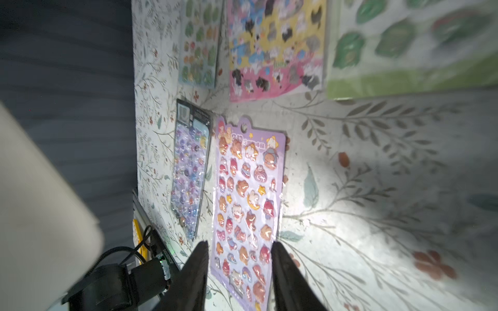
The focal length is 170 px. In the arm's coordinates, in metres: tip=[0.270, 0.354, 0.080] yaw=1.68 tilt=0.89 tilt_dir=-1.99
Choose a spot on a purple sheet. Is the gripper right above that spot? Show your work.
Purple sheet: pixel (248, 193)
Where the gripper would land: (301, 218)
Offset right in the image ≈ -0.059 m
Offset up in the image ≈ 0.006 m
Image right, in the arm's axes = (cos(yaw), sin(yaw)) = (cos(1.68), sin(1.68)) = (-0.109, 0.994)
Image up, in the arm's axes = (-sin(yaw), cos(yaw)) = (-0.994, -0.109)
Move = offset right · image right + offset up · image up = -0.059 · (-0.109, 0.994) + 0.006 · (-0.994, -0.109) = (0.000, -0.059) m
New position = tip + move = (0.270, 0.354) + (0.000, -0.059) = (0.270, 0.295) m
Length of the move = √(0.000² + (-0.059)²) = 0.059 m
Lined up (within 0.02 m)? 0.059 ≥ 0.02, so no
